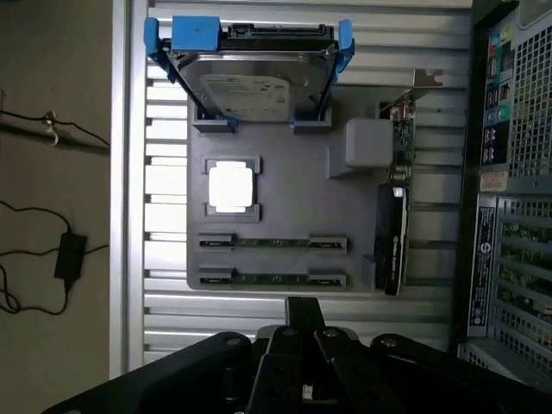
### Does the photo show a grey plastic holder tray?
Yes

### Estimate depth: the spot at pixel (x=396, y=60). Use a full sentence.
In camera coordinates, the spot at pixel (x=396, y=60) has a depth of 343mm.

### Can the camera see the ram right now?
Yes

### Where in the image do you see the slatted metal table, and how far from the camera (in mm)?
(x=206, y=307), 357mm

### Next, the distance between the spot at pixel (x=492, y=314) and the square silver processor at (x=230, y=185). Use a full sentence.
From the spot at pixel (x=492, y=314) to the square silver processor at (x=230, y=185) it is 284mm.

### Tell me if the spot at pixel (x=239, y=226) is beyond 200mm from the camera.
Yes

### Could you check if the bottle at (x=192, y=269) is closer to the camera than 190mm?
I can't tell, because I don't see any bottle.

